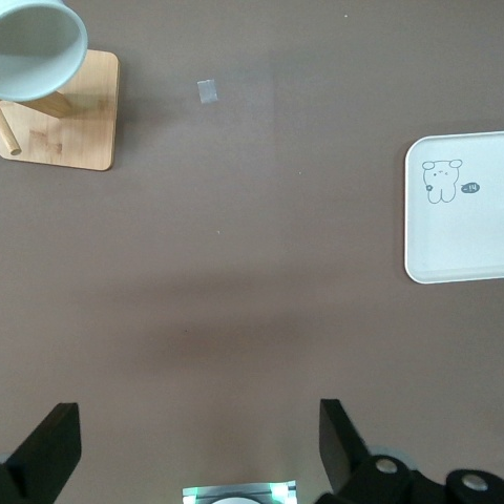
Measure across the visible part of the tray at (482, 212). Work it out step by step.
Real size ≈ 21.9 cm
Opposite edges: (483, 133), (483, 278)
Apparent size = 278 − 133 = 145 px
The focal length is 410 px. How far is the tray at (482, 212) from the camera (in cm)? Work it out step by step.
Depth = focal length × real size / apparent size = 410 × 21.9 / 145 = 61.9 cm
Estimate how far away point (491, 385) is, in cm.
66.3
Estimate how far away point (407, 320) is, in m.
0.641
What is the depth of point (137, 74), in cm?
57.2
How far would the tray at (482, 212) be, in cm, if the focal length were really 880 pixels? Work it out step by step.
Depth = focal length × real size / apparent size = 880 × 21.9 / 145 = 132.9 cm
